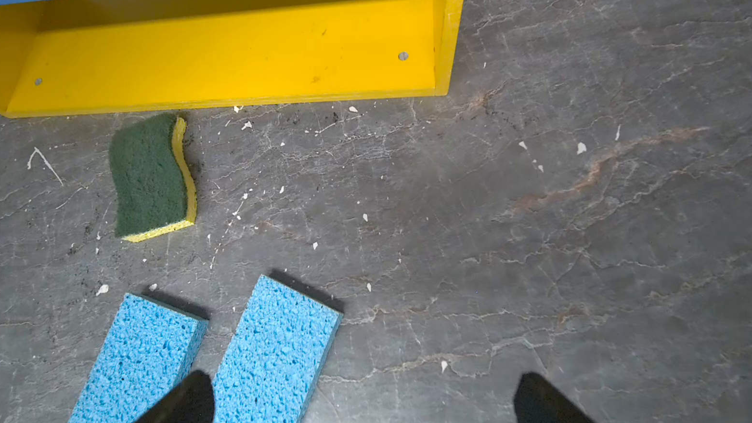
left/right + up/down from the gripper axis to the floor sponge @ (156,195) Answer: 19.8 centimeters left / 4.1 centimeters down
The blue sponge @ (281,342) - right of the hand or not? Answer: no
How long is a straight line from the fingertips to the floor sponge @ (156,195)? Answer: 28.8 centimeters
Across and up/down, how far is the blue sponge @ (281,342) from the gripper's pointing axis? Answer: 7.1 centimeters left / 11.9 centimeters down
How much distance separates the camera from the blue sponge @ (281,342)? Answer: 25.5 centimeters
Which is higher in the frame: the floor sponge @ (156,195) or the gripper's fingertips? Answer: the floor sponge @ (156,195)
